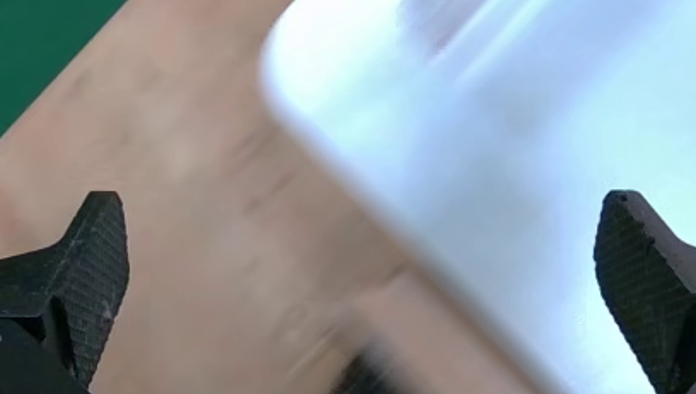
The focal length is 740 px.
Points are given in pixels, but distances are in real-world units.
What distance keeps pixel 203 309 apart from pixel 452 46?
199mm

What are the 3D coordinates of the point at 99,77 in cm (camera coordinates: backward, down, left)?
(-43.0, -7.1, 14.8)

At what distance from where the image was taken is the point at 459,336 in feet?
1.31

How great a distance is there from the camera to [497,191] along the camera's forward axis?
37.6 centimetres

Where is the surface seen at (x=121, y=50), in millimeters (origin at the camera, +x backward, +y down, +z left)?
(-429, -87, 134)

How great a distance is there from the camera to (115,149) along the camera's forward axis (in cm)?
42.8

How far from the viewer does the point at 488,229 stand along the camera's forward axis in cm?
37.7

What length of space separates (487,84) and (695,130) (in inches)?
3.95

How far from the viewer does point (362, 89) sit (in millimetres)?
382

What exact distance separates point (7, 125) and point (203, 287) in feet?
0.53

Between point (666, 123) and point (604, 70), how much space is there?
0.127 feet

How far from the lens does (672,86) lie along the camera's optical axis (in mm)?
363

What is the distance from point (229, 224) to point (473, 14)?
0.17 m

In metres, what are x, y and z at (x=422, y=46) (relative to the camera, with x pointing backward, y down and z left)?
(-0.377, -0.076, -0.037)

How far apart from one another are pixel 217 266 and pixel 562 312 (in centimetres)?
18.5

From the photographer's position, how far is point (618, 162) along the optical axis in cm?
36.8

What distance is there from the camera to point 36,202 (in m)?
0.44

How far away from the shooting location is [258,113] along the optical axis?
415 mm
